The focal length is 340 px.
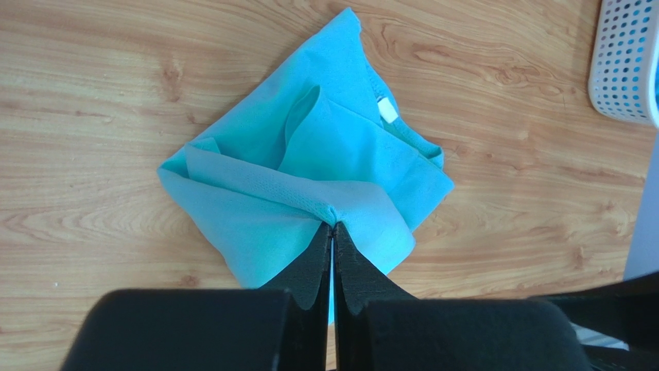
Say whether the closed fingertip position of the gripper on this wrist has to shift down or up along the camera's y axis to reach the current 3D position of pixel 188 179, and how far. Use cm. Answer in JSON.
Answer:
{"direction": "up", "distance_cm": 2.6}

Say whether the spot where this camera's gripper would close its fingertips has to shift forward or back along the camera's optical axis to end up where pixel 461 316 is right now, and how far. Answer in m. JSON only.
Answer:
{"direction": "back", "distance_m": 0.117}

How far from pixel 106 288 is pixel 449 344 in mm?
315

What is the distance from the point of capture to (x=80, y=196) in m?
0.251

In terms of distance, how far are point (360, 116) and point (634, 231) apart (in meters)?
0.626

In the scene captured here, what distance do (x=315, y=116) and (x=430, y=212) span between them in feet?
0.554

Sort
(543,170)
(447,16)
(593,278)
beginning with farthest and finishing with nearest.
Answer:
(593,278)
(543,170)
(447,16)

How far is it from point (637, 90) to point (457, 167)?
0.836 feet

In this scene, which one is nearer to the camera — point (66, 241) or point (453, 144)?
point (66, 241)

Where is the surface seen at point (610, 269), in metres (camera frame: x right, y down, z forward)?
(0.504, 0.148, 0.602)

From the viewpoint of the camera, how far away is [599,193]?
546mm

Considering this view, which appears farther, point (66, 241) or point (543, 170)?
point (543, 170)

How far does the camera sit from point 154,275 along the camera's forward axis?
0.282 meters

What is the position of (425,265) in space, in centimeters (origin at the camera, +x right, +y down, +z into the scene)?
(11.1, 9.4, 40.9)

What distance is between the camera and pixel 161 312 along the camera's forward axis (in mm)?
32

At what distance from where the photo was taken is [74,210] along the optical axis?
0.824 feet

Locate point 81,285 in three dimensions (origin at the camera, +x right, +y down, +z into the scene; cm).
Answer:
(-19.9, 7.7, 26.1)

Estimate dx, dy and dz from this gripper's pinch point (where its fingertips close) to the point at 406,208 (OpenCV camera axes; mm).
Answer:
(78, 3, 208)

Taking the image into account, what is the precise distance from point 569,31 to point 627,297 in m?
0.383

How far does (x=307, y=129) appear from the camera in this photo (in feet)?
0.993

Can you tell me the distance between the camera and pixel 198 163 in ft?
0.814

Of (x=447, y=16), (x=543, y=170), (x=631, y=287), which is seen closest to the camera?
(x=631, y=287)

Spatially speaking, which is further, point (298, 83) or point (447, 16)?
point (447, 16)

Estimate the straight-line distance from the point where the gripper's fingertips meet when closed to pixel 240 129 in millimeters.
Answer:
164

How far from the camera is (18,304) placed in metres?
0.246

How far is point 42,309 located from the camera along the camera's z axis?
0.253 m

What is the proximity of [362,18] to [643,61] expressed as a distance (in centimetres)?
36.5
